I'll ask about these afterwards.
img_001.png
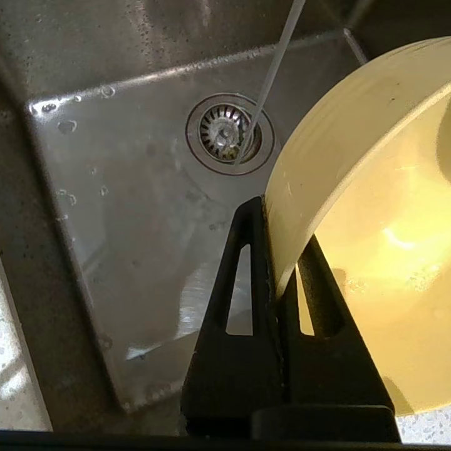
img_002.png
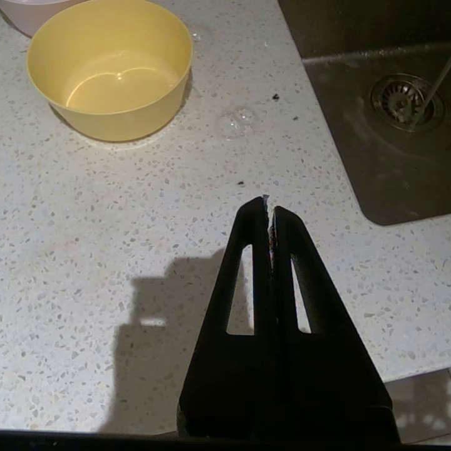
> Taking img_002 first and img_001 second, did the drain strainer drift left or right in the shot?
Left
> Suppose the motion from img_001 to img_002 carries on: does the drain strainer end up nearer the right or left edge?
Right
